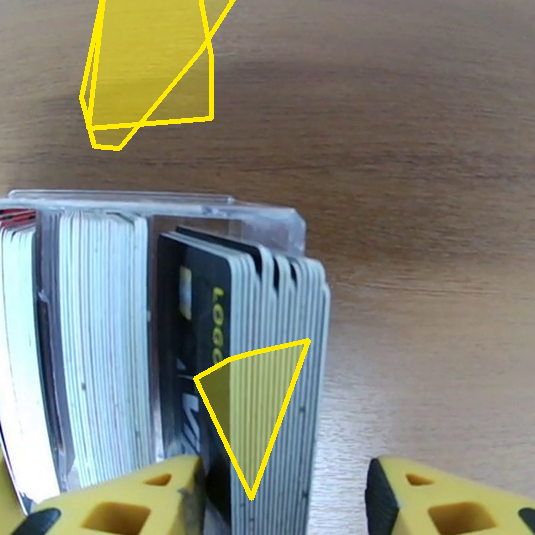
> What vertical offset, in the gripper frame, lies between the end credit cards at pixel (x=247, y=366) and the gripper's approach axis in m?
0.028 meters up
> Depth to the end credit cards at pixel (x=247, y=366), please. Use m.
Roughly 0.079 meters
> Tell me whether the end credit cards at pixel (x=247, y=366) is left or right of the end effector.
Left
